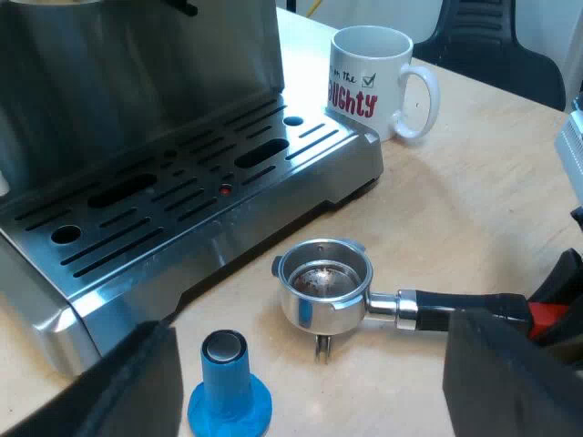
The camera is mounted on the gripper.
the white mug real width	10.9 cm
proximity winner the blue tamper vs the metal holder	The blue tamper
